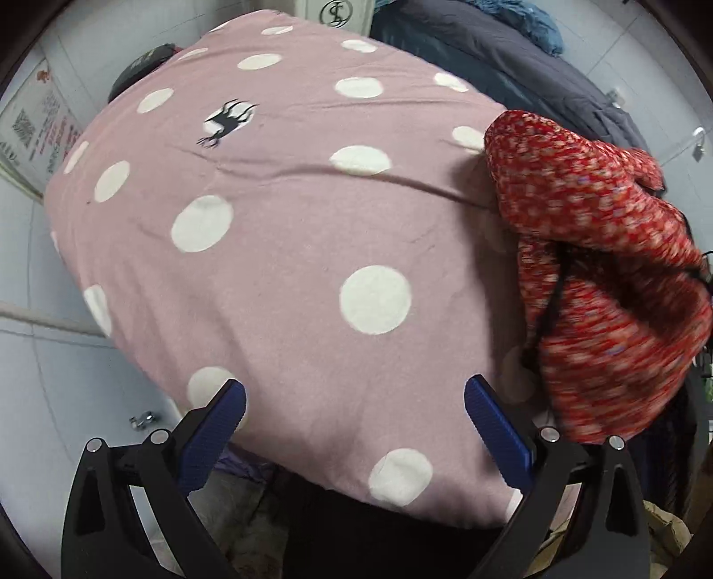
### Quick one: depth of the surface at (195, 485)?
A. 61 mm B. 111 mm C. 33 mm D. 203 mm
A. 61 mm

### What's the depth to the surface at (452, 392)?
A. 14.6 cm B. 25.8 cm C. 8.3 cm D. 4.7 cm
B. 25.8 cm

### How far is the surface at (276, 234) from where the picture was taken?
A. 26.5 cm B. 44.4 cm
A. 26.5 cm

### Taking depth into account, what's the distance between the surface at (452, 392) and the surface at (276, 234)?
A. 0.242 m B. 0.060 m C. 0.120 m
A. 0.242 m

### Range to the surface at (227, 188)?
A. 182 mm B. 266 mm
B. 266 mm

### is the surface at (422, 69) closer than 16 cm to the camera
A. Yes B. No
B. No

